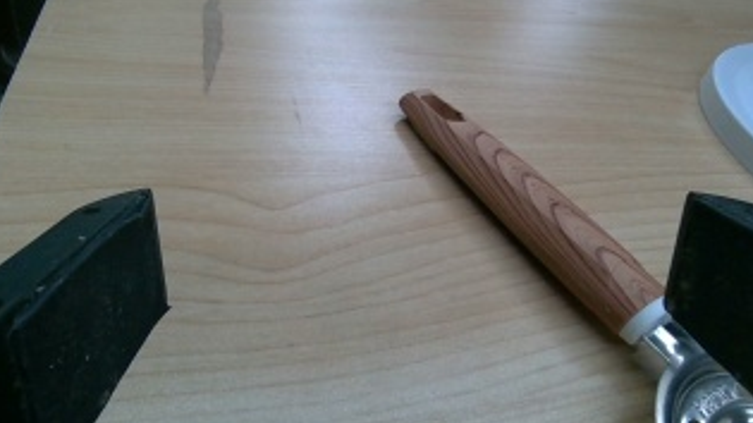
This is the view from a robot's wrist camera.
Q: the handle located at <524, 206> how wide
Answer in centimeters. Tell me briefly.
A: A gripper closing on the handle located at <524, 206> needs an opening of about 1.9 cm.
Q: What's the depth of the handle located at <524, 206> in this frame? Answer in centimeters. Tell me briefly.
A: In this image, the depth of the handle located at <524, 206> is roughly 16.7 cm.
